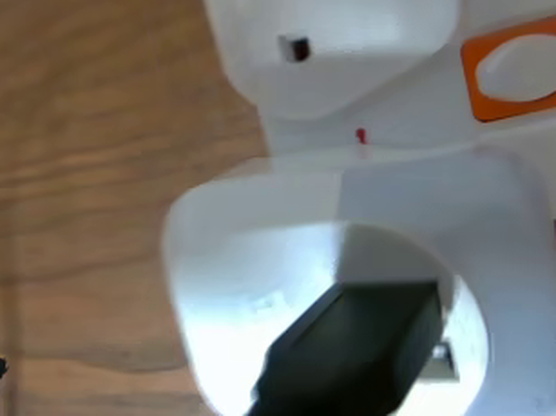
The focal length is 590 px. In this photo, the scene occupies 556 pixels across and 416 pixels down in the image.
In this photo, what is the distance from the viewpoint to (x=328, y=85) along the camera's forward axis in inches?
4.43

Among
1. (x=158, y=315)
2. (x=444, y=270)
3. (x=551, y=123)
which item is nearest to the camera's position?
(x=444, y=270)

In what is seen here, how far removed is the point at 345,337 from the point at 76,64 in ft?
0.432

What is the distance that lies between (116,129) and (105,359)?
0.083m

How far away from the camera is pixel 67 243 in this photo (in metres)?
0.194

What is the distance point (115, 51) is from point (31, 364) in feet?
0.418

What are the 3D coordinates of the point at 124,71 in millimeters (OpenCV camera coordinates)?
(-44, -39, 164)

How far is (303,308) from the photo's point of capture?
3.70 inches

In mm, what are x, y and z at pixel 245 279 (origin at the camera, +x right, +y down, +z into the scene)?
(-6, 12, 99)

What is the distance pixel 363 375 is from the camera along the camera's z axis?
0.214 ft

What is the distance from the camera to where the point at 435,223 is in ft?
0.279

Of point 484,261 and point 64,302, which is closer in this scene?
point 484,261

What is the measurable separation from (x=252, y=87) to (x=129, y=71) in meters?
0.061

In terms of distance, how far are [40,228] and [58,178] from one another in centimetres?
2.2

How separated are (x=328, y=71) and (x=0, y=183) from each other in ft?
0.450

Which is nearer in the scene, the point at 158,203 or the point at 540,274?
the point at 540,274

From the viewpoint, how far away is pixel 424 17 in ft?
0.331

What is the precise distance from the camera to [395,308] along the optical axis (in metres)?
0.078

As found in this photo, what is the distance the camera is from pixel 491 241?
8.5cm

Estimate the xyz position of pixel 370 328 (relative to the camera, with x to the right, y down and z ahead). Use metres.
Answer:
(0.011, 0.015, 0.074)

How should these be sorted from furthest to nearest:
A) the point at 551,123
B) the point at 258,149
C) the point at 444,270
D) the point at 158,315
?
the point at 158,315
the point at 258,149
the point at 551,123
the point at 444,270

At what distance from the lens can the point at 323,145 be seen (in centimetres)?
11.8

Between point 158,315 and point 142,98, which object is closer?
point 142,98
